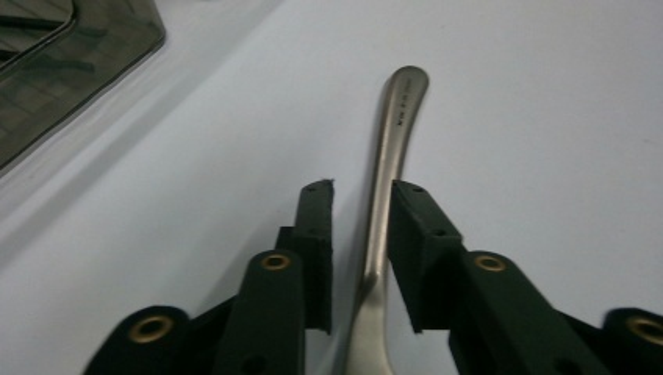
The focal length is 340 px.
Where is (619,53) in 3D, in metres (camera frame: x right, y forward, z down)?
(0.164, 0.192, -0.076)

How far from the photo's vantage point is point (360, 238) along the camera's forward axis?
13.1 cm

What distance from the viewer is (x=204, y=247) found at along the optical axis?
12.6 centimetres

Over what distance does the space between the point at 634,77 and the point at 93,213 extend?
272mm

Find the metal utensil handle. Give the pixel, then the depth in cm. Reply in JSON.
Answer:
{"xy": [396, 130], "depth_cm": 15.3}

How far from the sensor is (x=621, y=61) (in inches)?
7.43

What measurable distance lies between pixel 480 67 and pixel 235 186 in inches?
5.50

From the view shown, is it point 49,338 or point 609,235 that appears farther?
point 609,235

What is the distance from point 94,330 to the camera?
0.111 metres

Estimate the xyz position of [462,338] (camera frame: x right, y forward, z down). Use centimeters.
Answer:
(2.6, 6.8, 3.1)

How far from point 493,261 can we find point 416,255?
1.6 cm

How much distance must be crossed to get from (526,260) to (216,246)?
120mm

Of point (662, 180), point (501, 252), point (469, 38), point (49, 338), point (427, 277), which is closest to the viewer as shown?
point (427, 277)

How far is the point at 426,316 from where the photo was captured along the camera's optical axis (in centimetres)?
7.8

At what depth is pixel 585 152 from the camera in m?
0.160

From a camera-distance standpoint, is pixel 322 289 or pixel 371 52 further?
pixel 371 52

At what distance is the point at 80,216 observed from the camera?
0.128m

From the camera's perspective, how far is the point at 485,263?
0.069 meters
